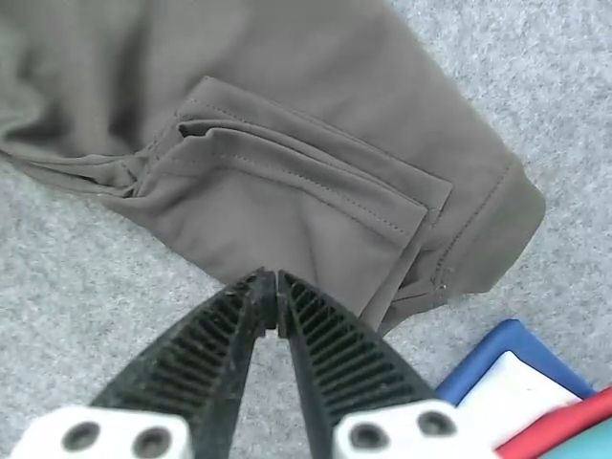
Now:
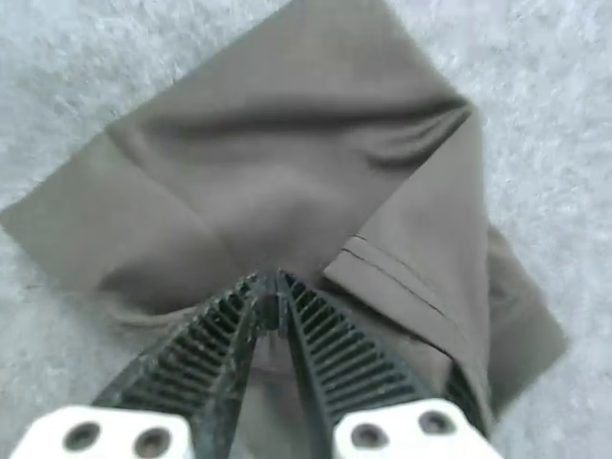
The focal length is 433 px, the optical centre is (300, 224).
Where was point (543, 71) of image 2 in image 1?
out of view
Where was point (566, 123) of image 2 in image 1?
out of view
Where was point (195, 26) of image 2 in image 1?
out of view
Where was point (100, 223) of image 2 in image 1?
out of view
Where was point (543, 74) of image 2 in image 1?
out of view
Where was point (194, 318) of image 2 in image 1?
on the gripper
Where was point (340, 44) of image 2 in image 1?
out of view
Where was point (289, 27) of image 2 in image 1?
out of view
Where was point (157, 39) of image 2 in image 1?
out of view
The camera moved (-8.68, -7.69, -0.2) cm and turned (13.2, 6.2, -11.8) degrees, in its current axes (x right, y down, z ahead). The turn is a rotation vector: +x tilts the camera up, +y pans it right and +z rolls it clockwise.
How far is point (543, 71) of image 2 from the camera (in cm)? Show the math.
In image 1: out of view, so can't triangulate
Estimated depth ~ 18.9 cm
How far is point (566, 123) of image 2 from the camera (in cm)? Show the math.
In image 1: out of view, so can't triangulate
Estimated depth ~ 19.3 cm
